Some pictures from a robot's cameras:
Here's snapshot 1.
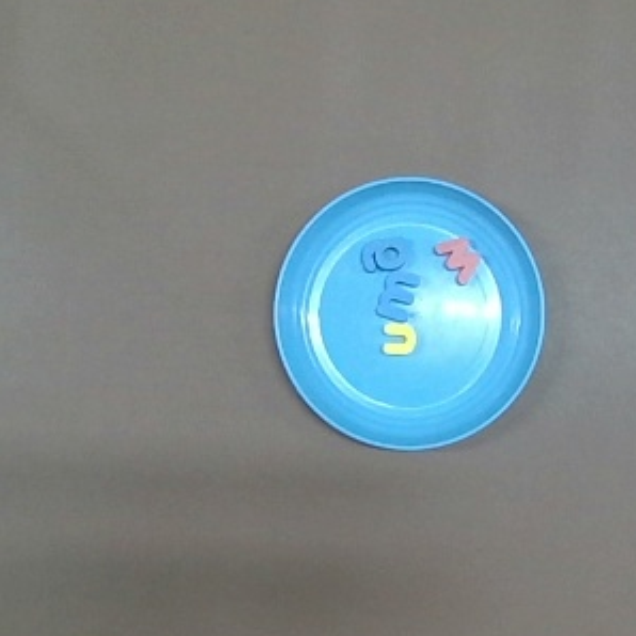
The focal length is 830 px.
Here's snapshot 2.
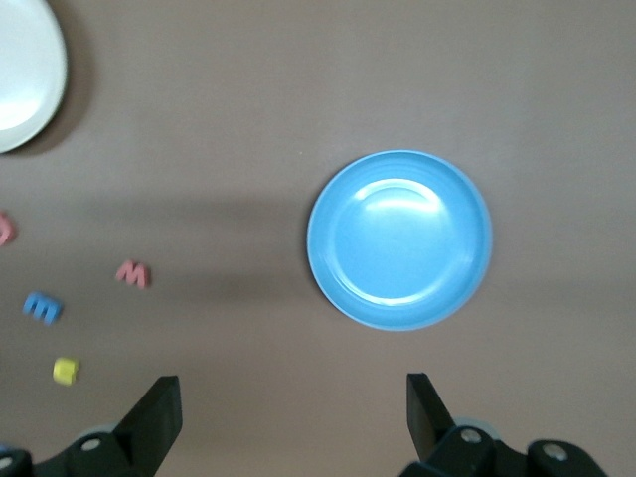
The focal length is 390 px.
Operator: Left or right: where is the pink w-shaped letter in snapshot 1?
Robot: right
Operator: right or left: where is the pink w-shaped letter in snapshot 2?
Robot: left
